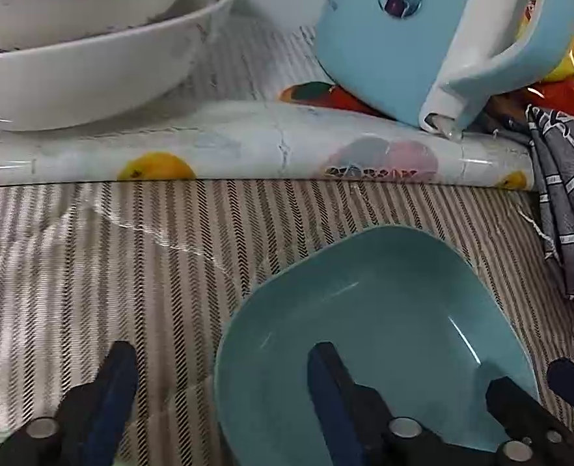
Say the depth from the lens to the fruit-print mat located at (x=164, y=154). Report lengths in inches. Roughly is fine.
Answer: It's about 7 in away.
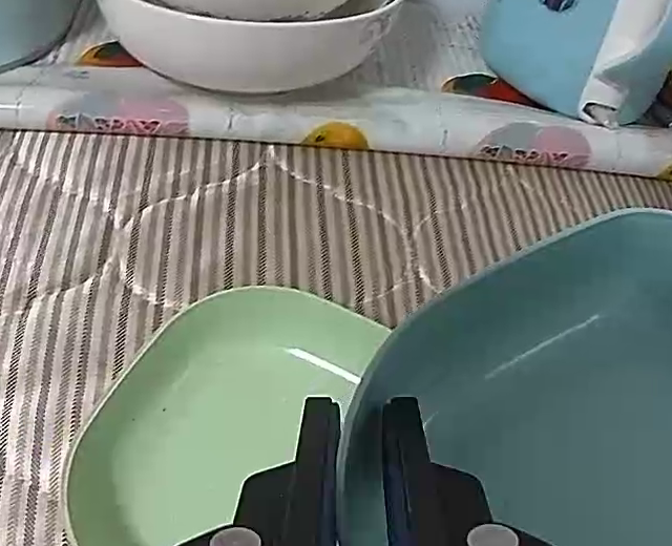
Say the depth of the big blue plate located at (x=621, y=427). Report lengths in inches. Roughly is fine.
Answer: It's about 6 in away.
